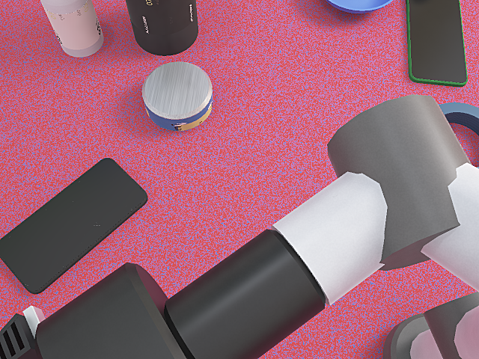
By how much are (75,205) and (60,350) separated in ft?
1.157

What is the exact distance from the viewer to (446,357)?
0.376 metres

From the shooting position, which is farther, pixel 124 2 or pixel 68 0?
pixel 124 2

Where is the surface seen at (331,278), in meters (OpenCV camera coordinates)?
(0.042, 0.045, 0.227)

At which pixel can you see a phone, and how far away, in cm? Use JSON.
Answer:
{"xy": [71, 225], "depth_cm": 54.8}

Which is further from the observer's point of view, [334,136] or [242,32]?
[242,32]

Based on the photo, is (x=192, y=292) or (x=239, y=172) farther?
(x=239, y=172)

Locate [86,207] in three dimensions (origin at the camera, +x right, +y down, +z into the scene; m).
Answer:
(-0.172, 0.032, 0.558)

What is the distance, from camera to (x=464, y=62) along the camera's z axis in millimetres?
654

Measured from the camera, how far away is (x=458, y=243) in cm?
21.5

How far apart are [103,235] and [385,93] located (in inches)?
15.42

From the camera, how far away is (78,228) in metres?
0.547

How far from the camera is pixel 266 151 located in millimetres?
602

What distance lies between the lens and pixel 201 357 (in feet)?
0.715

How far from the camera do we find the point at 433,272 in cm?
54.0

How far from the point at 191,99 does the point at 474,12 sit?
43.0 centimetres

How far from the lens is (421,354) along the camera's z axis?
0.441 m

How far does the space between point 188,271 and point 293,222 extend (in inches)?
12.58
